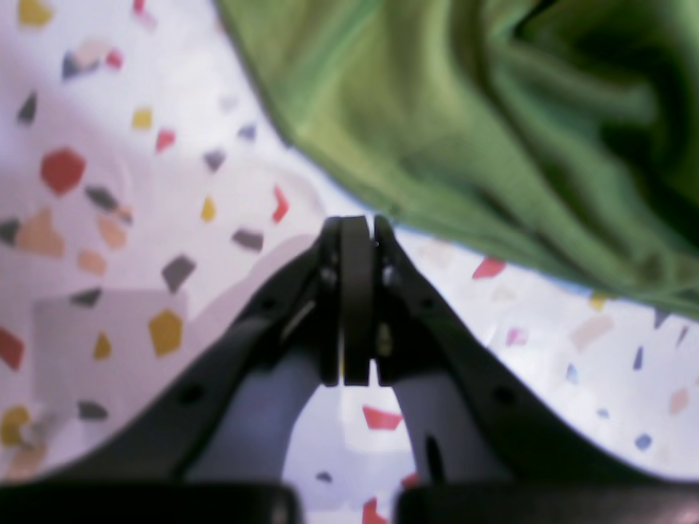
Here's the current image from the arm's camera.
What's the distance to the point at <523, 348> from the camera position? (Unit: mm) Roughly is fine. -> about 142 mm
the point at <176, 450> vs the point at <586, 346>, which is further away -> the point at <586, 346>
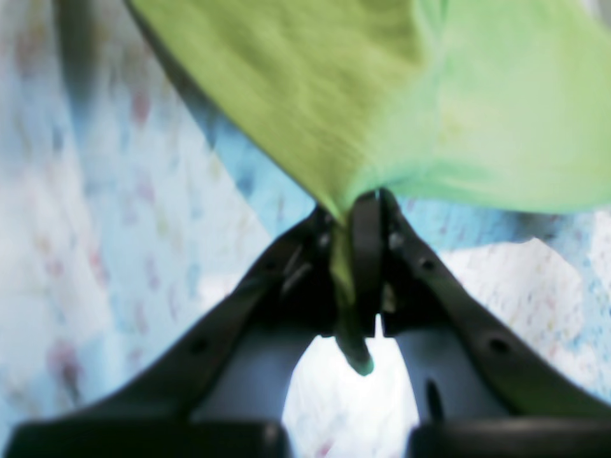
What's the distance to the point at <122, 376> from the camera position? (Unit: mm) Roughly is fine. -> about 219 mm
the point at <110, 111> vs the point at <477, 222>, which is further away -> the point at <477, 222>
